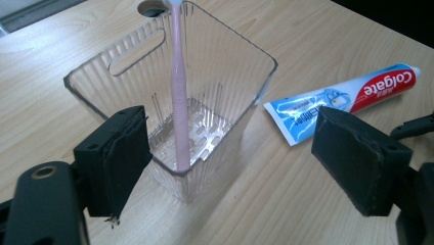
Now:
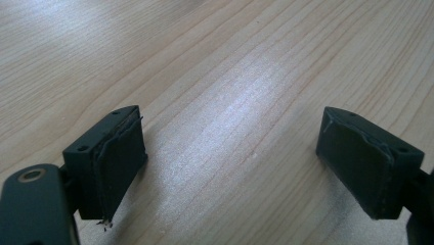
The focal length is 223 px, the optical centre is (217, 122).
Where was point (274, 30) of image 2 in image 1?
out of view
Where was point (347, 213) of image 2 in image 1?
out of view
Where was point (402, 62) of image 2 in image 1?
out of view
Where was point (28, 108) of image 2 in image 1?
out of view
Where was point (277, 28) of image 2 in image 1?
out of view
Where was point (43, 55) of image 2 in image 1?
out of view
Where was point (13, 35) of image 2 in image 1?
out of view
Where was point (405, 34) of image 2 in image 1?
out of view
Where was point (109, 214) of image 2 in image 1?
on the gripper
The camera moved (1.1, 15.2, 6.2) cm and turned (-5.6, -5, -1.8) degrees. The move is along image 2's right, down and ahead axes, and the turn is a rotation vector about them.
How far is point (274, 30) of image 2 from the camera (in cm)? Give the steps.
In image 1: out of view, so can't triangulate
Depth: about 13.6 cm
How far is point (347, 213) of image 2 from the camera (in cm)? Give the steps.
In image 1: out of view, so can't triangulate
Depth: about 9.3 cm
